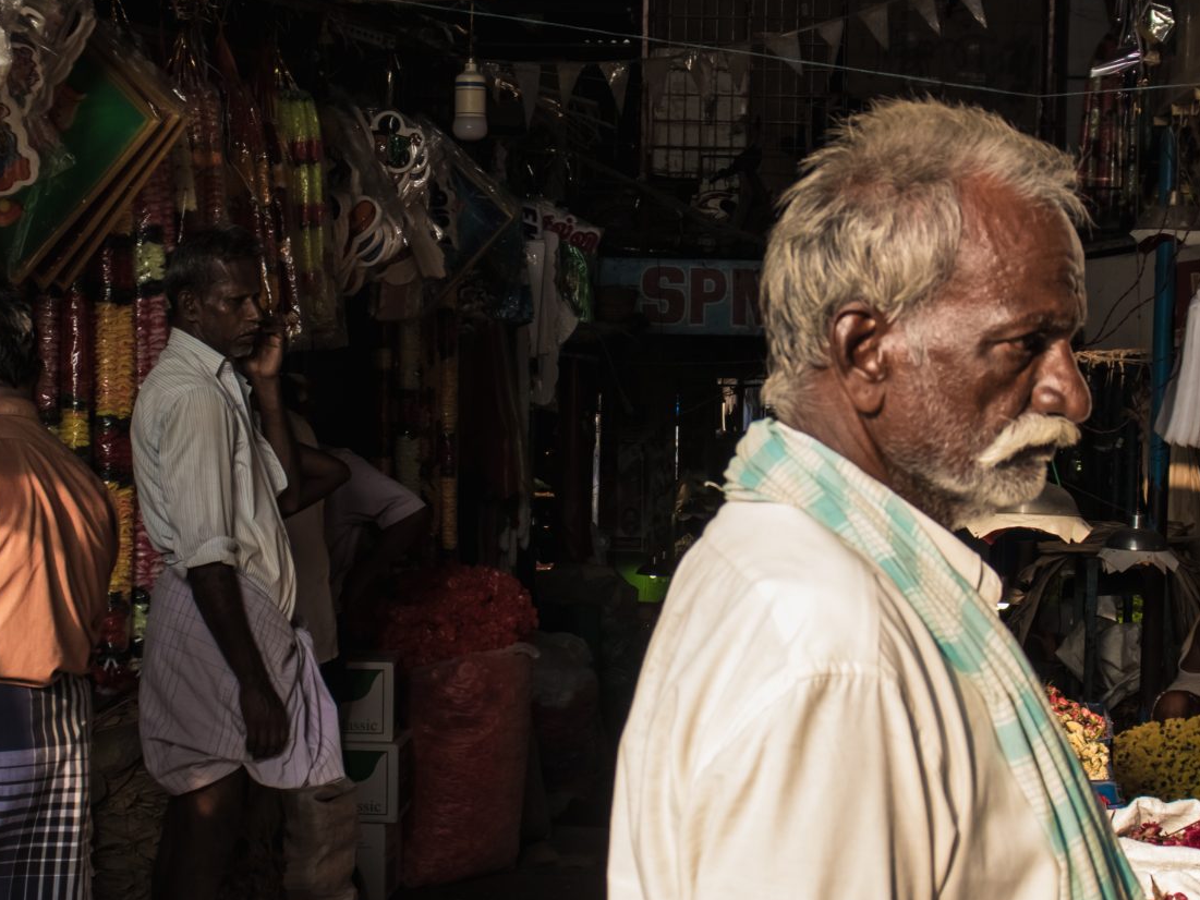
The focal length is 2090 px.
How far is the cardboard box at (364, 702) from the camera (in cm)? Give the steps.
Edge pixels: (368, 660), (368, 744)
Real size ≈ 28.3 cm
Apparent size = 744 - 660 = 84 px
Depth = focal length * real size / apparent size = 2090 * 28.3 / 84 = 704.1 cm
